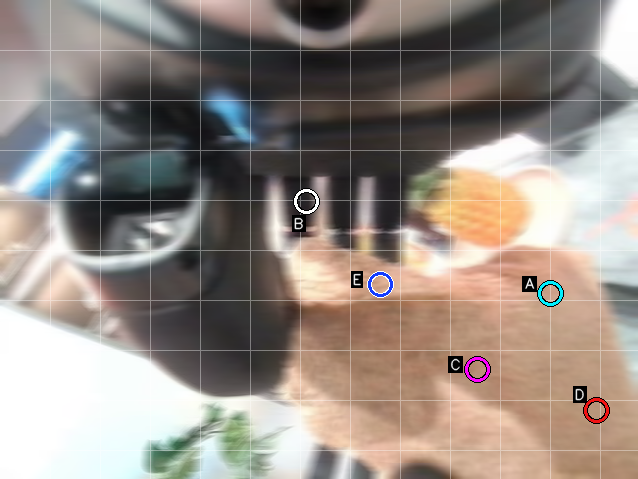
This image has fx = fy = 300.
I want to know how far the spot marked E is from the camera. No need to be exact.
Depth: 10 cm.

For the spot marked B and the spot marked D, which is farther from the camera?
The spot marked B is more distant.

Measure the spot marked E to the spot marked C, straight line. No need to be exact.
4 cm

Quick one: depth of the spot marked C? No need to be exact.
It's roughly 9 cm from the lens.

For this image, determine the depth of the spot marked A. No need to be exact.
Somewhere near 9 cm.

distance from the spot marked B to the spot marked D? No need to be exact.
That's roughly 12 cm.

